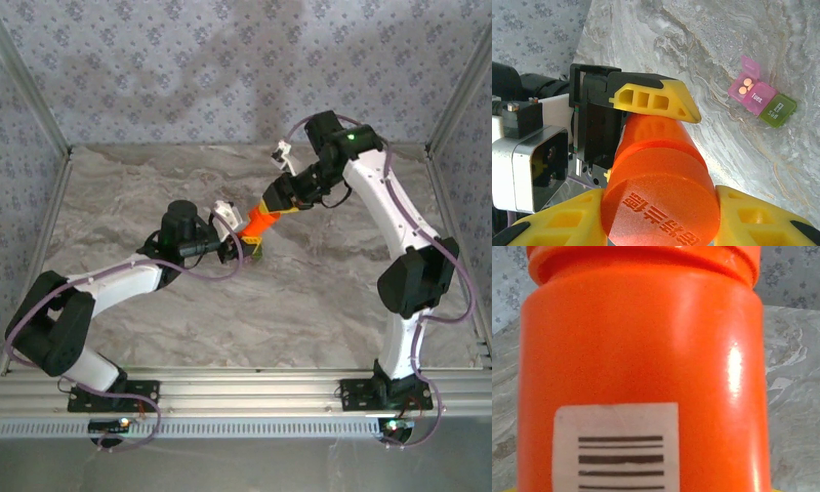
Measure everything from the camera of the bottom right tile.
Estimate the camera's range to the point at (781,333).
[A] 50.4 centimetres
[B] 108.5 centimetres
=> [A] 50.4 centimetres
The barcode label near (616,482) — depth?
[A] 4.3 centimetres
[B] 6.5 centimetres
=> [A] 4.3 centimetres
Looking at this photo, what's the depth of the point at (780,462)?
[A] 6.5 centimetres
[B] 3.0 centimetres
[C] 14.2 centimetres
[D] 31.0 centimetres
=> [D] 31.0 centimetres
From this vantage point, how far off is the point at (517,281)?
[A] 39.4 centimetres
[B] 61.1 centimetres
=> [B] 61.1 centimetres
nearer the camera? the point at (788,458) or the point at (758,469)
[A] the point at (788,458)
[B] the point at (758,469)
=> [B] the point at (758,469)
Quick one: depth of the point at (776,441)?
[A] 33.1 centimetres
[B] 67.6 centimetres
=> [A] 33.1 centimetres
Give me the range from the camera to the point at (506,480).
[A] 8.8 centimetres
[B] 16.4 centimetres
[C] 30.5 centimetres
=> [C] 30.5 centimetres
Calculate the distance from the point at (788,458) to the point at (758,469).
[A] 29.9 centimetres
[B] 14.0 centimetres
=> [A] 29.9 centimetres
